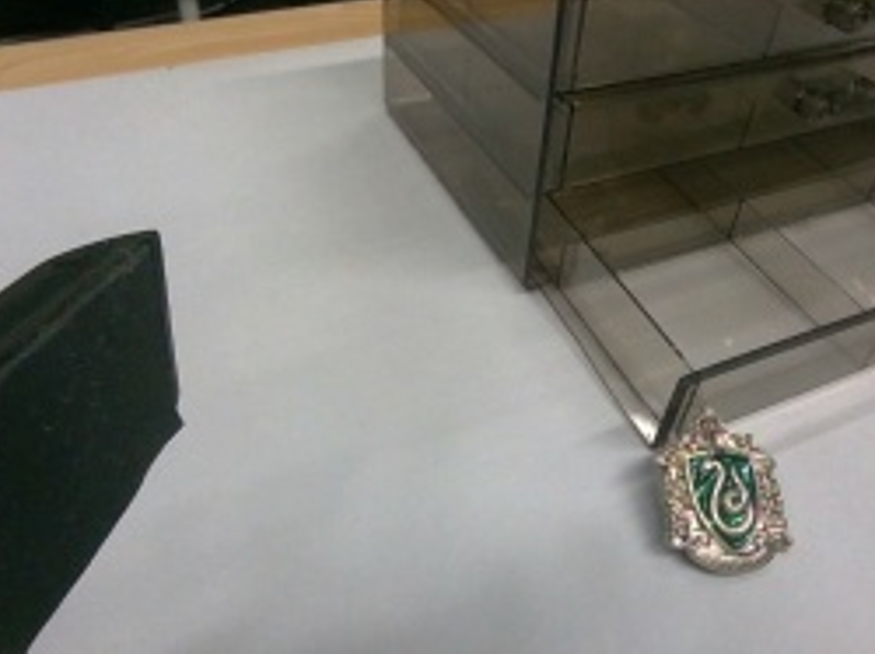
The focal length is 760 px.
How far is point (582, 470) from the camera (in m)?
0.20
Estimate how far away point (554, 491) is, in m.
0.19
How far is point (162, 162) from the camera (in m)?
0.30
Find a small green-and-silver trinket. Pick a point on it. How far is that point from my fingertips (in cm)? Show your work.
Where the fingertips would meet: at (534, 285), depth ≈ 11.4 cm
Small green-and-silver trinket: at (722, 501), depth ≈ 18.4 cm
Forward = object depth - fingertip depth = 18.4 - 11.4 = 7.0 cm
Right of the fingertips ≈ 5.2 cm
Down from the fingertips ≈ 5.8 cm
Total distance = sqrt(forward^2 + right^2 + down^2) = sqrt(7.0^2 + 5.2^2 + 5.8^2) = 10.5 cm
